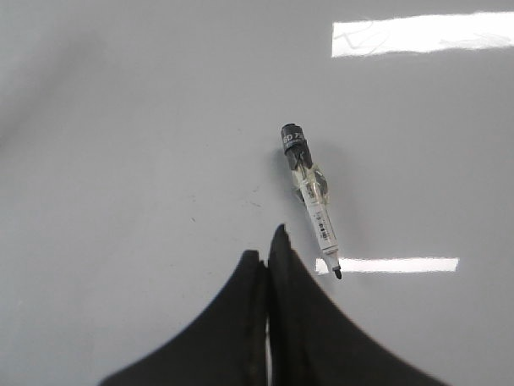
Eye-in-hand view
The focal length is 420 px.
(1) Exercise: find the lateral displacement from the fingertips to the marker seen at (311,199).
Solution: 1.5 inches to the right.
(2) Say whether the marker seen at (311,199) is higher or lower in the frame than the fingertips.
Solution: Higher.
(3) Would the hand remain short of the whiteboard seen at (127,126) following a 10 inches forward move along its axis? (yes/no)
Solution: Yes.
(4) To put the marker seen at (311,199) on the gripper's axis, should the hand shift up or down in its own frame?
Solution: Down.
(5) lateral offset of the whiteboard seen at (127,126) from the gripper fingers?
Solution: 5.3 inches to the left.
